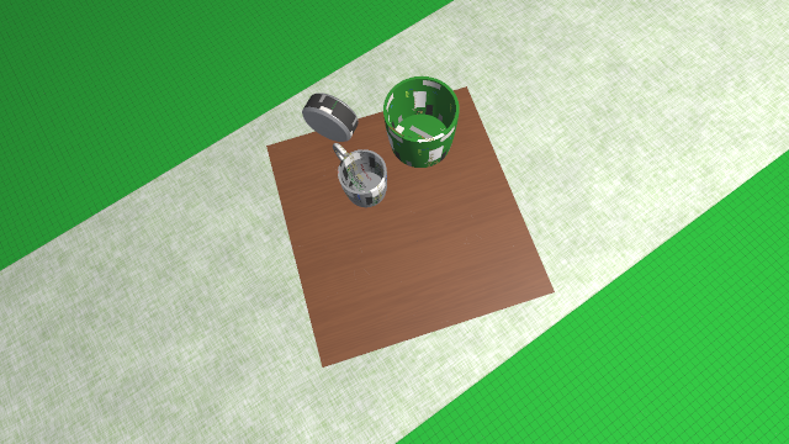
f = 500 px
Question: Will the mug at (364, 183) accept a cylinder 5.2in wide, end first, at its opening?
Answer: no

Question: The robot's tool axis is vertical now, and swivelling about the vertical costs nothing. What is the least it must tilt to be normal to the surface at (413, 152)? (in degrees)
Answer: 87

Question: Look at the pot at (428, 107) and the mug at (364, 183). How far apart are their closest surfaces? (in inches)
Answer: 1.2

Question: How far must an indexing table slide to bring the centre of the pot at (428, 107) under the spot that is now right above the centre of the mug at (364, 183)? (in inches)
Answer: 4.8

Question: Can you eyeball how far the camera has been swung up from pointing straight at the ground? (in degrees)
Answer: 19

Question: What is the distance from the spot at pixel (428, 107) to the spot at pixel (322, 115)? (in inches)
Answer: 6.9

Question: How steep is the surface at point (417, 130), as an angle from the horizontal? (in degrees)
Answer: 0

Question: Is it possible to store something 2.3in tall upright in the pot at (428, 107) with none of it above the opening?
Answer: yes

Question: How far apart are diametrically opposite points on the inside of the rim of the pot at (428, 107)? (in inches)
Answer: 4.0

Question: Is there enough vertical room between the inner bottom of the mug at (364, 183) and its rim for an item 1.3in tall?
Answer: yes

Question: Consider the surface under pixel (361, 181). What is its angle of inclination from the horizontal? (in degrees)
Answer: 1

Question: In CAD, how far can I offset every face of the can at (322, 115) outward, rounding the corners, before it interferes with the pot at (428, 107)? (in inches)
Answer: 1.8

